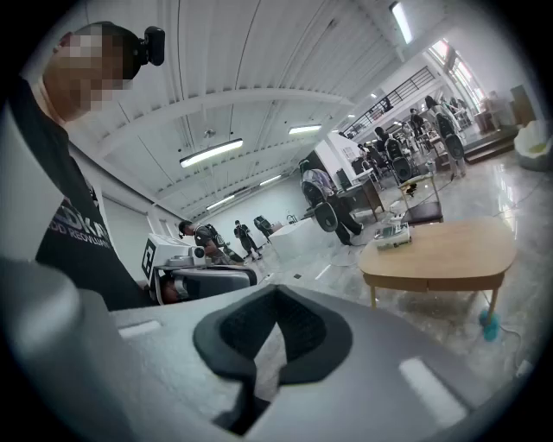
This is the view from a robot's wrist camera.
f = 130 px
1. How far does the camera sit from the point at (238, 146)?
231.7 centimeters
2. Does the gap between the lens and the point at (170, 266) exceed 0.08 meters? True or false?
true
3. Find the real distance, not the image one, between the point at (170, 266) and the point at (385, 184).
505.4 centimeters
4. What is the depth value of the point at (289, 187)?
542.1 centimeters
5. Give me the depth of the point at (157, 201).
243.1 centimeters
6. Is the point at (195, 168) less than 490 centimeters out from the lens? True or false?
true
